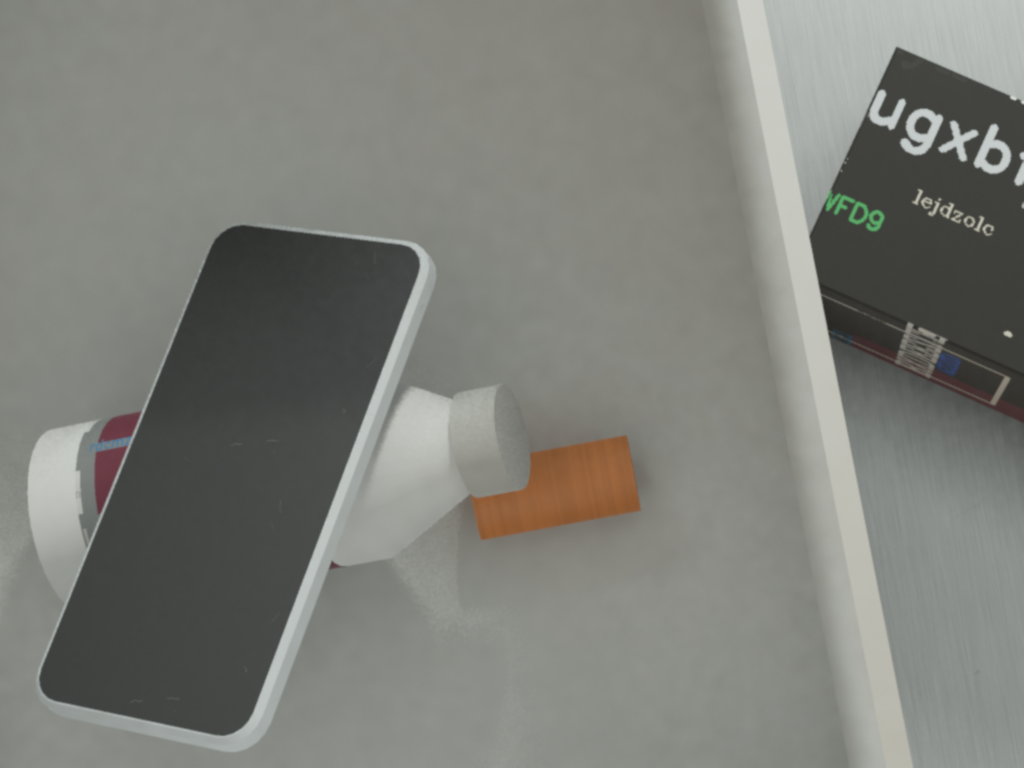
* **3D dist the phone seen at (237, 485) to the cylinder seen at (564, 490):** 0.105 metres
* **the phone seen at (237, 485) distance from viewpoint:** 0.918 metres
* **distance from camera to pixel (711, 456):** 0.993 metres
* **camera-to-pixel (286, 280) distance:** 0.945 metres
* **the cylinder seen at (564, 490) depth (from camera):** 0.972 metres
